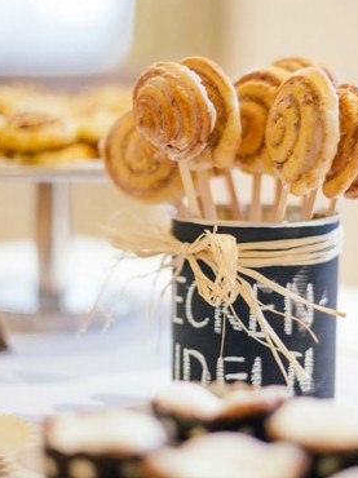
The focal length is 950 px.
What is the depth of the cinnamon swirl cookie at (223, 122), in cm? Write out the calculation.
Opposite edges: (199, 56), (226, 171)
Actual span ≈ 9.9 cm
Span in pixels = √((226 − 199)² + (171 − 56)²) = 118 px
Distance from the camera = focal length × actual span / span in pixels = 950 × 9.9 / 118 = 79.7 cm
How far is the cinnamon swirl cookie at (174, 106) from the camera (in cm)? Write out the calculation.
Opposite edges: (174, 62), (175, 161)
Actual span ≈ 8.1 cm
Span in pixels = √((175 − 174)² + (161 − 62)²) = 99 px
Distance from the camera = focal length × actual span / span in pixels = 950 × 8.1 / 99 = 77.7 cm
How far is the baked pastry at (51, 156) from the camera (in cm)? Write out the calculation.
Opposite edges: (13, 159), (98, 149)
Actual span ≈ 12.2 cm
Span in pixels = √((98 − 13)² + (159 − 149)²) = 86 px
Distance from the camera = focal length × actual span / span in pixels = 950 × 12.2 / 86 = 134.8 cm
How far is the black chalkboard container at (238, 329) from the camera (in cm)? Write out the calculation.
Opposite edges: (319, 217), (319, 397)
Actual span ≈ 14.9 cm
Span in pixels = 397 − 217 = 180 px
Distance from the camera = focal length × actual span / span in pixels = 950 × 14.9 / 180 = 78.6 cm
